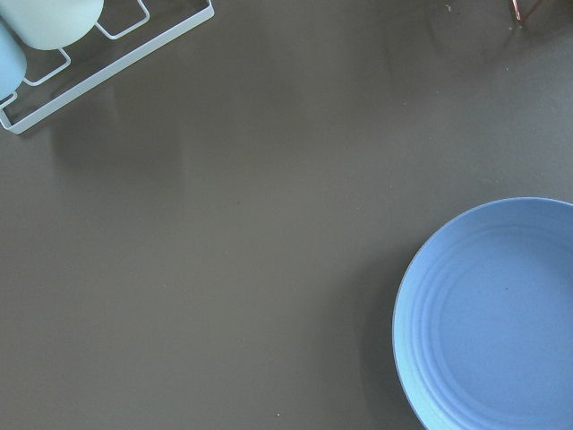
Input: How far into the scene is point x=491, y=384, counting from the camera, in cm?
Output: 34.5 cm
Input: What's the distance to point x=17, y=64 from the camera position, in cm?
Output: 32.3 cm
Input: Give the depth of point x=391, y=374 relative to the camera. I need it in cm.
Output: 35.3 cm
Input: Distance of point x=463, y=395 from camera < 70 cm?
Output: yes
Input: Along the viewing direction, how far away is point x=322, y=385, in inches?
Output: 13.9 in
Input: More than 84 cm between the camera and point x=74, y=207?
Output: no
